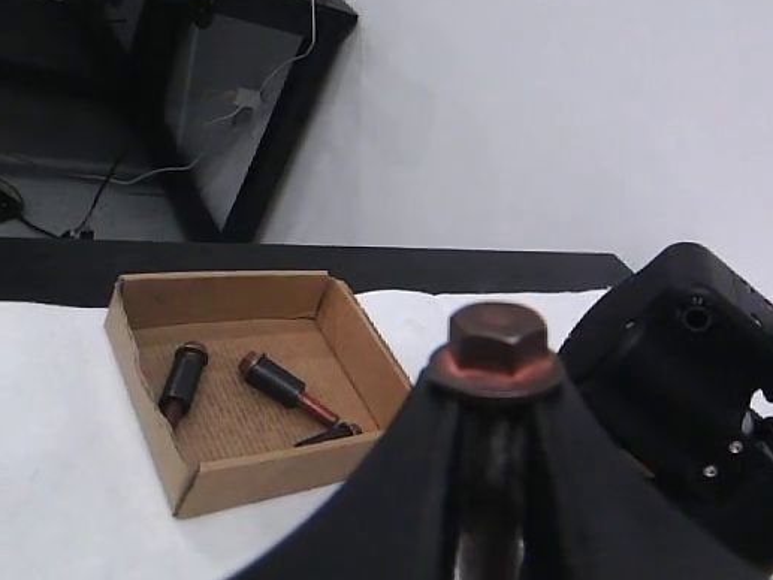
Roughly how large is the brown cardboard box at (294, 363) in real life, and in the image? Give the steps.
Physical size ≈ 16.6 cm
Edge pixels: (133, 402), (383, 342)
Size in pixels = √((383 - 133)² + (402 - 342)²) = 257 px
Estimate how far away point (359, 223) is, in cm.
129.6
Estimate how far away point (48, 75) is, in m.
1.906
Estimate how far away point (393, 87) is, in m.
1.240
